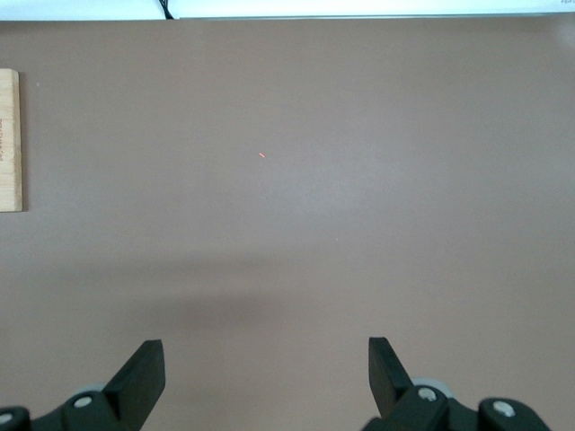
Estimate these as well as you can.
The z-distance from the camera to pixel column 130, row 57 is 24 in.
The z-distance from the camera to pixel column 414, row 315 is 24 in.
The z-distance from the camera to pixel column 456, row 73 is 24 in.
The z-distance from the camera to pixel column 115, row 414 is 4 in.
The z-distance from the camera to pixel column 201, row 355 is 24 in.
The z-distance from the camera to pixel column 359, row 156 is 24 in.
